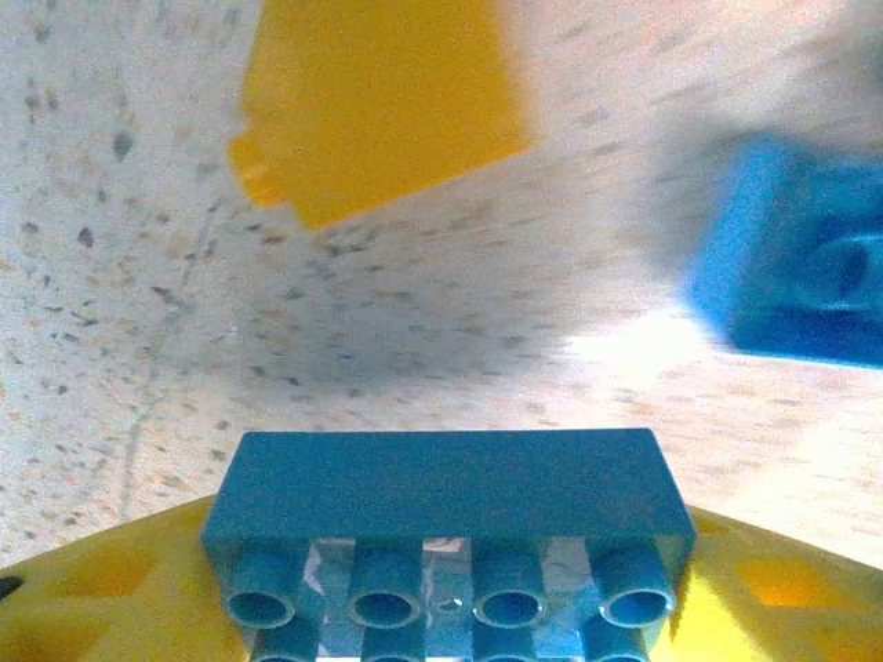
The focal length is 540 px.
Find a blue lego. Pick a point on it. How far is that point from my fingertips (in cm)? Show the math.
Where the fingertips would meet: at (448, 527), depth ≈ 9.3 cm
Blue lego: at (373, 545), depth ≈ 6.8 cm
Ahead = object depth − fingertip depth = 6.8 − 9.3 = -2.5 cm
Right of the fingertips ≈ -1.0 cm
Down from the fingertips ≈ -0.7 cm
Distance = √(ahead² + right² + down²) = √((-2.5)² + (-1.0)² + (-0.7)²) = 2.8 cm
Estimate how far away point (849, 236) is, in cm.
7.8
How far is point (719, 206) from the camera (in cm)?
9.7
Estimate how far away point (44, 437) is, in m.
0.115
